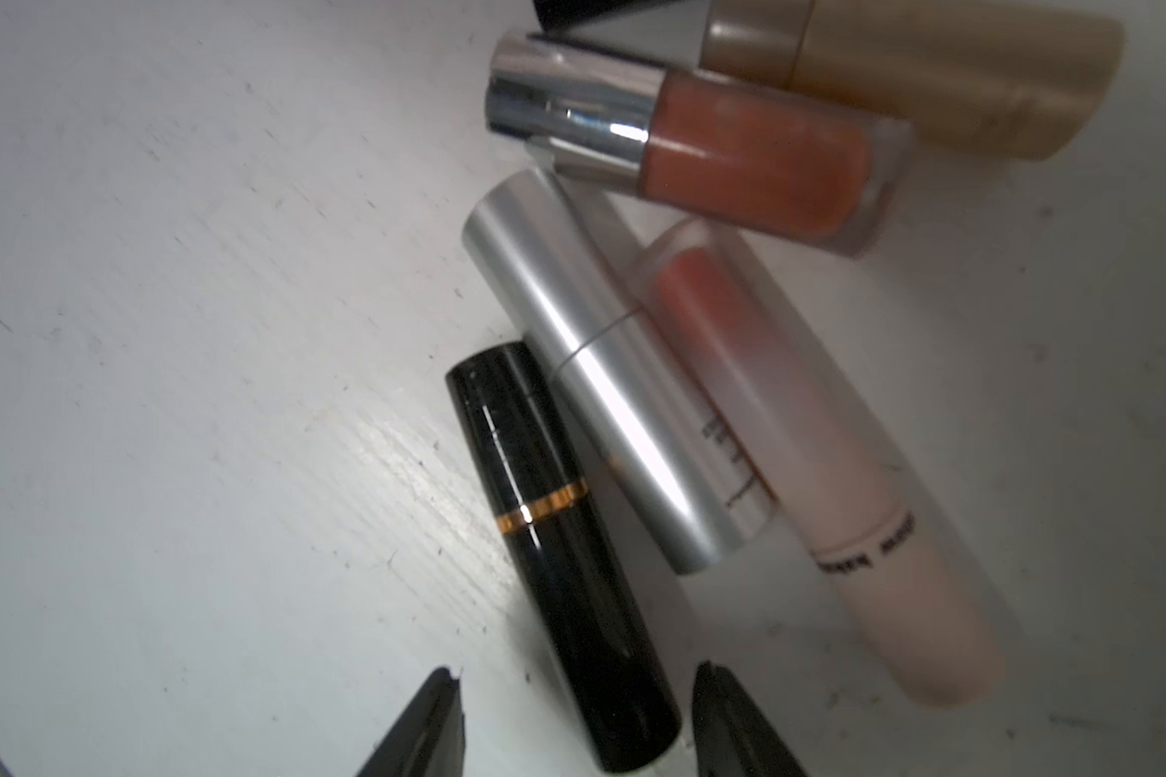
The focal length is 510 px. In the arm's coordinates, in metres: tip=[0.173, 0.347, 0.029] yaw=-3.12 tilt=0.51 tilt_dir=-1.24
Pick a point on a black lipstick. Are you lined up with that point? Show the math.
Black lipstick: at (554, 553)
Going straight down, the gripper lands at: (577, 690)
Error right in the picture ≈ -0.004 m
Error up in the picture ≈ 0.024 m
Picture right, in the arm's axes = (cos(yaw), sin(yaw)) = (cos(-3.12), sin(-3.12)) = (-1.000, -0.022)
Picture up, in the arm's axes = (-sin(yaw), cos(yaw)) = (0.022, -1.000)
Move = error right * picture right + error up * picture up = -0.004 * (-1.000, -0.022) + 0.024 * (0.022, -1.000) = (0.005, -0.024) m
Goal = tip + move = (0.173, 0.347) + (0.005, -0.024) = (0.178, 0.323) m
Distance to move = sqrt(0.005^2 + (-0.024)^2) = 0.025 m
Lined up (within 0.02 m)? 0.025 >= 0.02, so no
